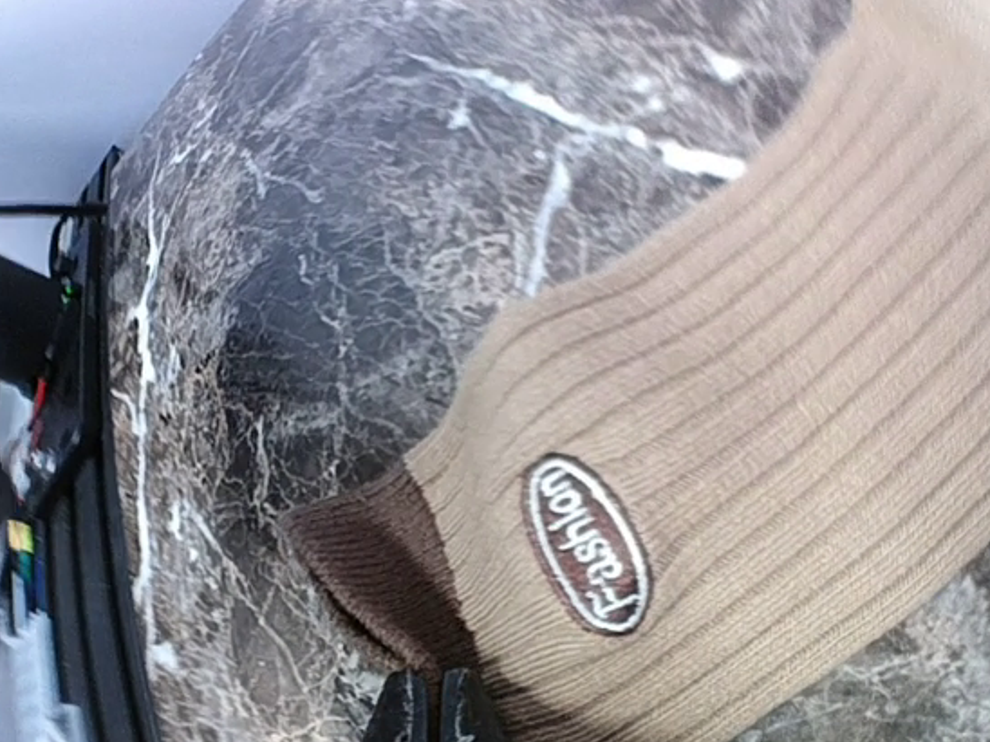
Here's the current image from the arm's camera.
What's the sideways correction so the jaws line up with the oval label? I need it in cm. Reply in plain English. My estimate is 2.2 centimeters to the right.
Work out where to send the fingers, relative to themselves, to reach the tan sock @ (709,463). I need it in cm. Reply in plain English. Estimate: 3.9 centimeters to the right, 4.2 centimeters up and 0.7 centimeters forward.
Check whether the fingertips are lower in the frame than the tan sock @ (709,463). Yes.
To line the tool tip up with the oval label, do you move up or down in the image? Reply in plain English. Shift up, then it points at the oval label.
